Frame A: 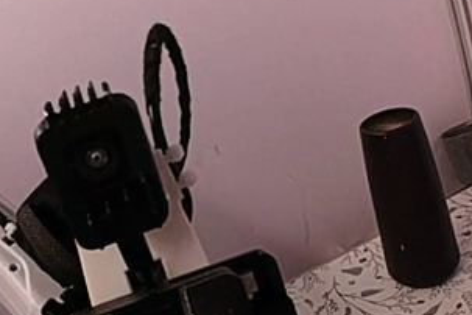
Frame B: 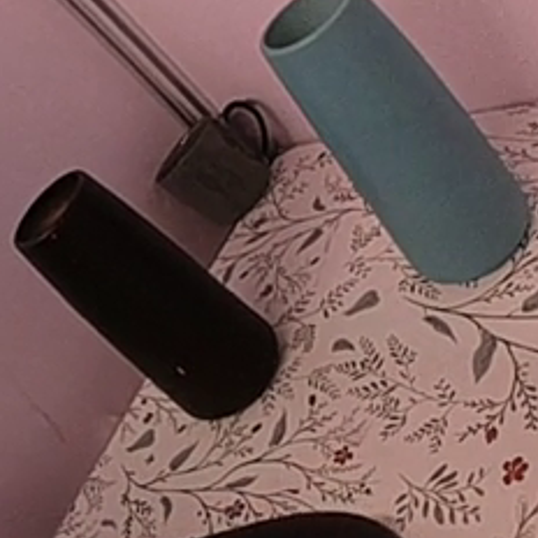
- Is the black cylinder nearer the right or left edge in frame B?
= left
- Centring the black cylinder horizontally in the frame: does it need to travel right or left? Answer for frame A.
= left
